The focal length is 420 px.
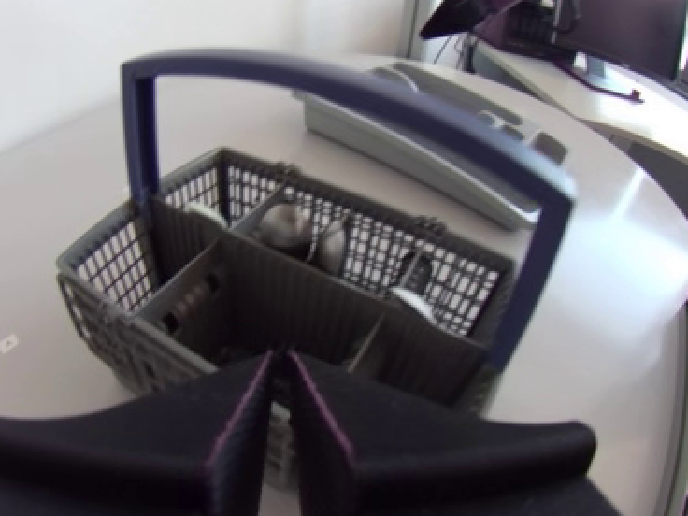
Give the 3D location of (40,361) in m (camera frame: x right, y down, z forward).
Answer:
(-0.233, 0.084, 0.262)

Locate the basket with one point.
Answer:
(131, 258)

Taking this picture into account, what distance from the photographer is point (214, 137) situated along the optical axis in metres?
0.540

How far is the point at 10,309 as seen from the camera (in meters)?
0.289

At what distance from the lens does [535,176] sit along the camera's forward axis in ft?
0.405

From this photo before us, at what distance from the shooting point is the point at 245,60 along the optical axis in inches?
5.88

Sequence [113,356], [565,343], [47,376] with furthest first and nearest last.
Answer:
[565,343]
[47,376]
[113,356]

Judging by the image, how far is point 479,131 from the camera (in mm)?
127

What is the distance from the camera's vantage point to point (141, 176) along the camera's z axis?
21.2cm

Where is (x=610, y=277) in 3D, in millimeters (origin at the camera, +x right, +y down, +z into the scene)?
(317, 24, 430)

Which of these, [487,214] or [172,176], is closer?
[172,176]

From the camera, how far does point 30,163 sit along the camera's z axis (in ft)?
1.498

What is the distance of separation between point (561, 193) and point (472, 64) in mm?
1464

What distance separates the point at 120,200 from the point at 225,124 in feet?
0.710

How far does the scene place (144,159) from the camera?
21.0 centimetres

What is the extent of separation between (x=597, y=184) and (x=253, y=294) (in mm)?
609

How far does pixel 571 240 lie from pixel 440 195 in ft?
0.580

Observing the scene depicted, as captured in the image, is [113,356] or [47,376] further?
[47,376]
